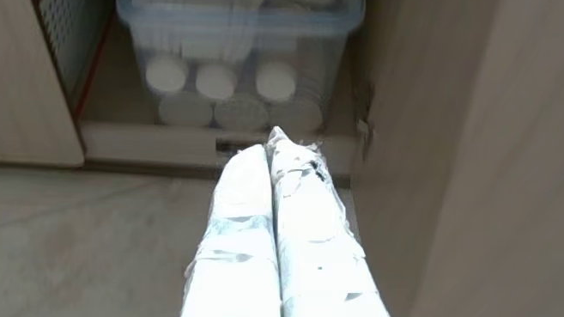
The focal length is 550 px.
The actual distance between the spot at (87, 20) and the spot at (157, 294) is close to 453 millimetres.
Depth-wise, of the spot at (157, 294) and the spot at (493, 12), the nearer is the spot at (493, 12).
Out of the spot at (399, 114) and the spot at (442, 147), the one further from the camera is the spot at (399, 114).
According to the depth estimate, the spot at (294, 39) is 683 millimetres from the camera.
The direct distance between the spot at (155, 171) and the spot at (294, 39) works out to 347 millimetres.
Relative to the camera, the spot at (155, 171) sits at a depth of 893 millimetres.
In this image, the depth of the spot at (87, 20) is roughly 873 millimetres.
